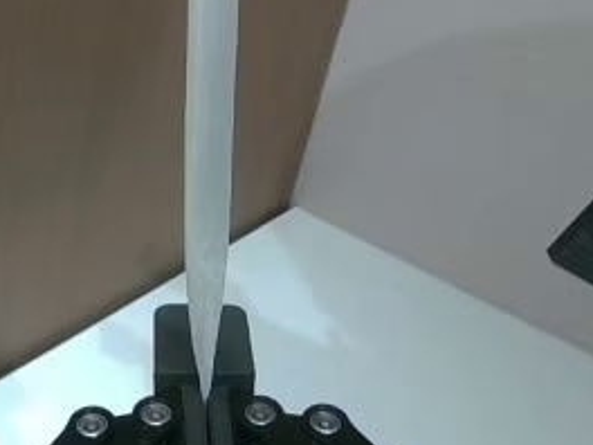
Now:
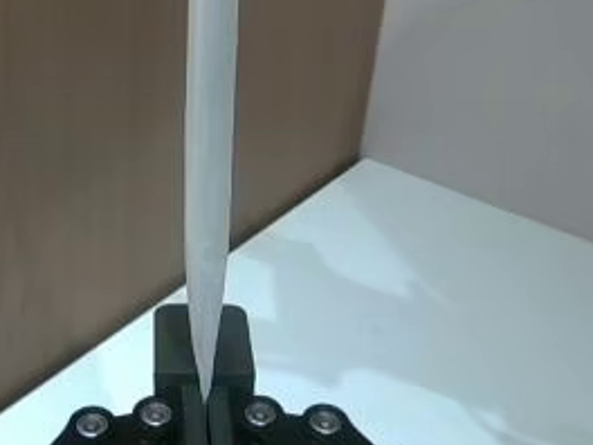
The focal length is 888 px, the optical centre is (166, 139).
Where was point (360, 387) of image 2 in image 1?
hidden
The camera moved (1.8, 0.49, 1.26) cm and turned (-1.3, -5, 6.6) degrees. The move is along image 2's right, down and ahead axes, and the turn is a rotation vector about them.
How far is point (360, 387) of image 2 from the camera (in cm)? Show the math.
In image 1: hidden, so can't triangulate
Estimated depth ≈ 48.1 cm
